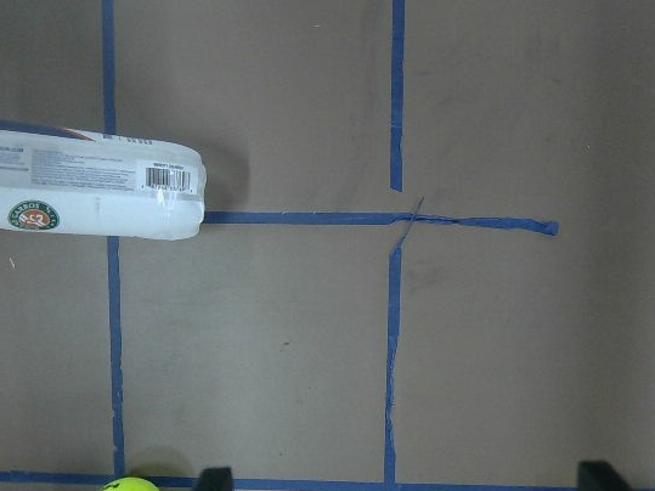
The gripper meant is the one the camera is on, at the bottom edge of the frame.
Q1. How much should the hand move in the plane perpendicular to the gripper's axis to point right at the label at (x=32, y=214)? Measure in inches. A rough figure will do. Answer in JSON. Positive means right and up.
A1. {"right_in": -10, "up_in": 3}

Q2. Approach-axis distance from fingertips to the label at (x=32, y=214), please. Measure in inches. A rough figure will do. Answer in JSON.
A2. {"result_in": 10}

